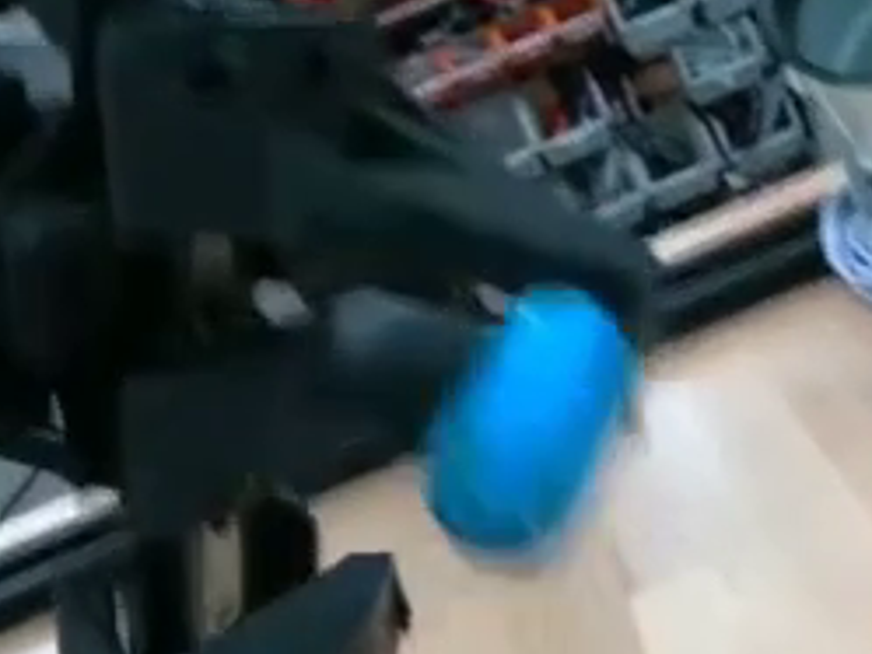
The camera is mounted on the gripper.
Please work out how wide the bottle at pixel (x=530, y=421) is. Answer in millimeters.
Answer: 20 mm
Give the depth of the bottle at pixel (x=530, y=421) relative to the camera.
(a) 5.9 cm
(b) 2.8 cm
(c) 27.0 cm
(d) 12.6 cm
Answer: d
